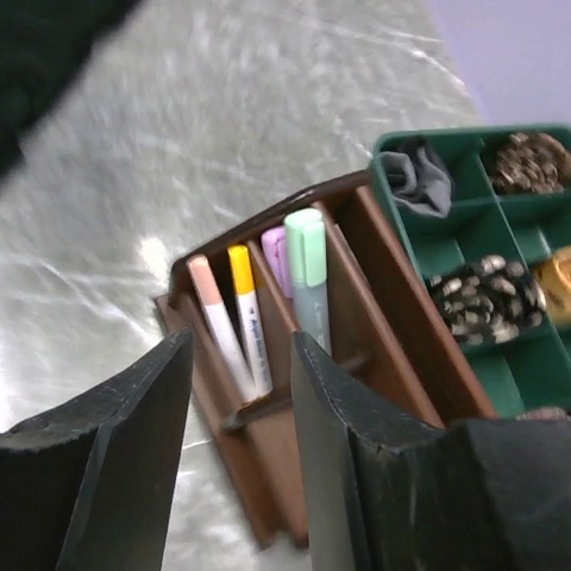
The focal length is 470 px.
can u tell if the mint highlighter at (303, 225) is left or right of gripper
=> right
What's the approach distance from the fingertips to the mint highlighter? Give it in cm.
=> 11.7
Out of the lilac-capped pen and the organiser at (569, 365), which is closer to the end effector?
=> lilac-capped pen
